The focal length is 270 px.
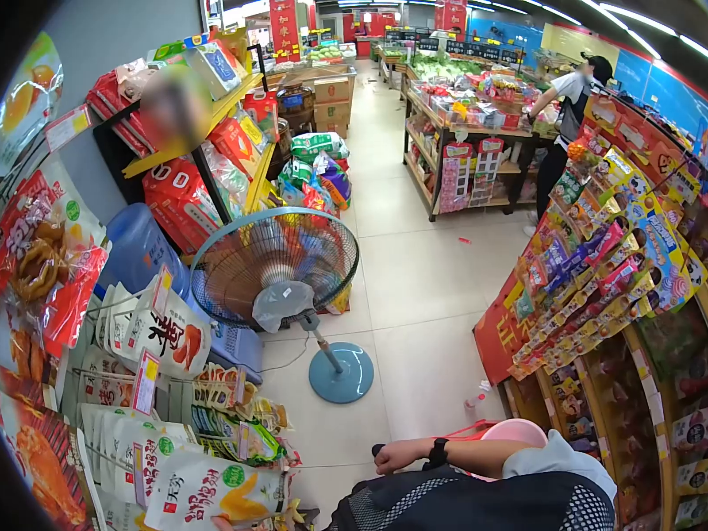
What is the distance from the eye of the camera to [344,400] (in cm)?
135.4

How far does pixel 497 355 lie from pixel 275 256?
1.266 m

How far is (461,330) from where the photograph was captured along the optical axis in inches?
63.53

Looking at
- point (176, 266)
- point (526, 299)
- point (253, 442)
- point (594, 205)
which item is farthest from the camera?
point (526, 299)

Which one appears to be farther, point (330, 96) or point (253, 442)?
point (330, 96)

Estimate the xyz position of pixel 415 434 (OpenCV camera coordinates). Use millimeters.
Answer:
(301, 881, 1198)

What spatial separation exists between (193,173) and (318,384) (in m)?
1.227

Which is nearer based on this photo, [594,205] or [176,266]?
[594,205]

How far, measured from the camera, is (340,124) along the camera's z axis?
3.200 meters

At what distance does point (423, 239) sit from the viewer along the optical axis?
7.128 ft

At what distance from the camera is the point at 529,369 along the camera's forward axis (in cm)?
99.9

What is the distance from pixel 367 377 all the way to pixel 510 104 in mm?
2242

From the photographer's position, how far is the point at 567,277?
0.647 m

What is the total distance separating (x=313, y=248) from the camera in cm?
163.1

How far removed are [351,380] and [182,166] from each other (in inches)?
54.43

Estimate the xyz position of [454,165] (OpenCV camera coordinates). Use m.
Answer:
(0.710, -0.729, 1.778)

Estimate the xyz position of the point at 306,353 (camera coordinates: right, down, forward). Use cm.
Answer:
(-28.6, 50.9, 151.8)

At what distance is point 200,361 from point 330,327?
1.133 m

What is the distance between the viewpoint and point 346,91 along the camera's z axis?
2769mm

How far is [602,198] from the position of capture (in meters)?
0.440

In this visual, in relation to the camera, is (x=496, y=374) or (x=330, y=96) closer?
(x=496, y=374)

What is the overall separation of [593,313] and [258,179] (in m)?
1.704

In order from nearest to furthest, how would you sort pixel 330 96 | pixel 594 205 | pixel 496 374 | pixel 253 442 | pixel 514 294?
pixel 594 205 → pixel 253 442 → pixel 514 294 → pixel 496 374 → pixel 330 96
